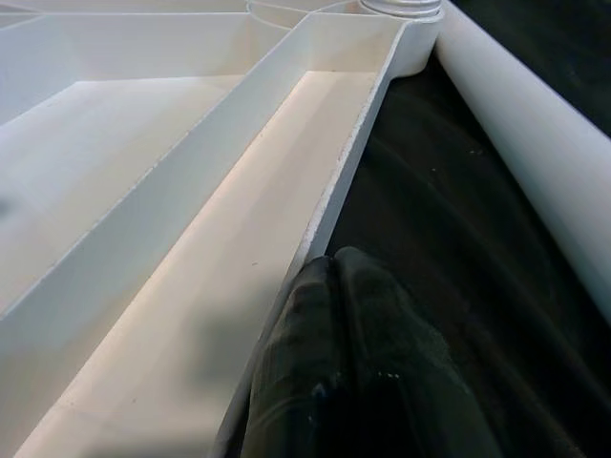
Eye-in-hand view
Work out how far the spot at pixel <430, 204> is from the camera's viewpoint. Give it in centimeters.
16.3 centimeters
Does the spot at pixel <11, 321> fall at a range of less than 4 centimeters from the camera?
nope
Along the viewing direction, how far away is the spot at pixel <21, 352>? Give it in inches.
3.6 inches
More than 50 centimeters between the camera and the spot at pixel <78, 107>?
nope
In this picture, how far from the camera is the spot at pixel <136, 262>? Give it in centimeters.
12.4 centimeters
